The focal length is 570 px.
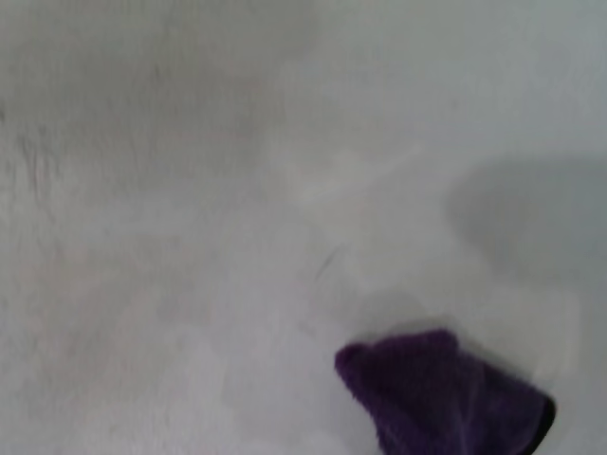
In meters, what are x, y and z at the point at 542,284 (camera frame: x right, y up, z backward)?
(0.105, -0.025, -0.261)

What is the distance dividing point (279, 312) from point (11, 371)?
0.376 feet

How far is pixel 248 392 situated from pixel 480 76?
0.606ft

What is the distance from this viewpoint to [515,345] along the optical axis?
0.254 metres

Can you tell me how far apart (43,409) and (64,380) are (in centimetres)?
1.4

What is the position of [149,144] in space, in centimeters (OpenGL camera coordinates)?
(-7.5, 3.9, -26.9)

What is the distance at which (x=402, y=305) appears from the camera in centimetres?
25.6

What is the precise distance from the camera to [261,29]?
281mm

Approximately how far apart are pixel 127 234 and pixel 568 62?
0.228 m

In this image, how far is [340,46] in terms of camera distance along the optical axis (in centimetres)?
28.1

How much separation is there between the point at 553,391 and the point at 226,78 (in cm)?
20.5

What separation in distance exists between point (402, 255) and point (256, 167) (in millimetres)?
79

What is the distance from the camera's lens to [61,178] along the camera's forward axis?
26.7 centimetres

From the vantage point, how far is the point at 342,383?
24.6 cm

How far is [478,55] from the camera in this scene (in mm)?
284

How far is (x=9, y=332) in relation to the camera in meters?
0.248

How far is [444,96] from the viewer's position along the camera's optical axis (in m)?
0.279

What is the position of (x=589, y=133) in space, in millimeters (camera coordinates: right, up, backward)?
(134, 46, -278)
